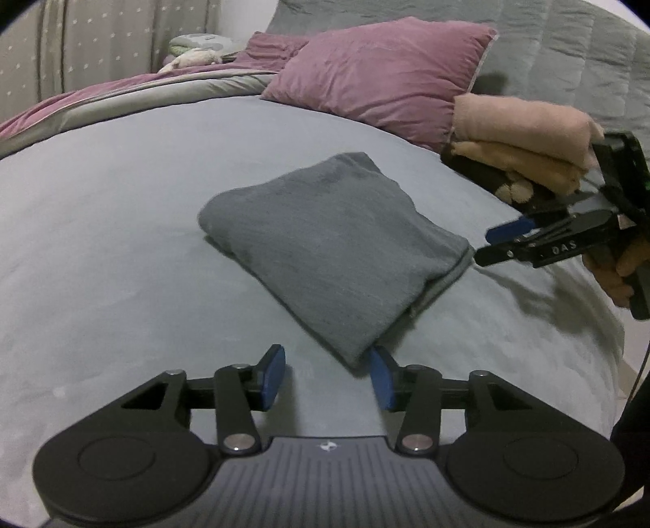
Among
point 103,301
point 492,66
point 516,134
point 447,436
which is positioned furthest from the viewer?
point 492,66

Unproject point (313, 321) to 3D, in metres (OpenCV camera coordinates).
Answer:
(-0.008, 0.024, 0.179)

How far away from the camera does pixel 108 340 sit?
154mm

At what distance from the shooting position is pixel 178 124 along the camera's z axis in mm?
552

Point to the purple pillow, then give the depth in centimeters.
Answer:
(382, 73), 57.6 centimeters

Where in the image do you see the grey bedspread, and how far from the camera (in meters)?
[122,244], 0.225 meters

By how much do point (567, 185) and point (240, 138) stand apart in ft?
1.806

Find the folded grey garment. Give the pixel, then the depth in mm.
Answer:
(329, 252), 203 mm

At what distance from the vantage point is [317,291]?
18.6 cm

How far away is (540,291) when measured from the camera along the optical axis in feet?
0.868

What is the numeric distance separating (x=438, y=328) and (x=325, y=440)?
165mm

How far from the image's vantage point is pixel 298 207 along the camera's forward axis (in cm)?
23.5

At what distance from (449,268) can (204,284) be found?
19.7 centimetres

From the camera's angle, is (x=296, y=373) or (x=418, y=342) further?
(x=418, y=342)

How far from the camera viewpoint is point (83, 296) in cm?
17.4

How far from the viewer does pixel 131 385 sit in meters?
0.137

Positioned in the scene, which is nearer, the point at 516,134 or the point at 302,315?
the point at 302,315

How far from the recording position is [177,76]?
73.1 centimetres

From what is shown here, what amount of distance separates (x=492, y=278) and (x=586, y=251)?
4.08 inches

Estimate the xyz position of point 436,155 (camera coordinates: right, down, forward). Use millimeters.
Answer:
(225, -257, 556)
